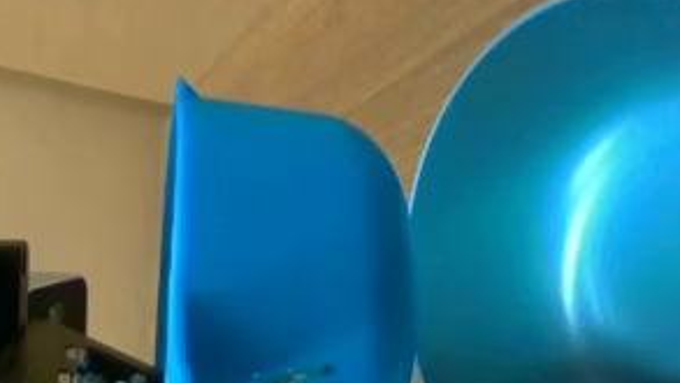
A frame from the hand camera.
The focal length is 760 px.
Which of these two is further from the camera: the point at (300, 312), the point at (509, 110)?
=> The point at (509, 110).
How far are the point at (558, 254) and the point at (509, 110) from each other in inches?
=> Approximately 2.5 inches.
How far back from the lens is the point at (521, 323) in inches?
=> Approximately 12.5 inches.
Which lies at a shorter distance from the camera: the point at (281, 365) or the point at (558, 254)?
=> The point at (281, 365).
What's the depth of the point at (611, 330) in this frame in inches?
=> Approximately 12.2 inches.
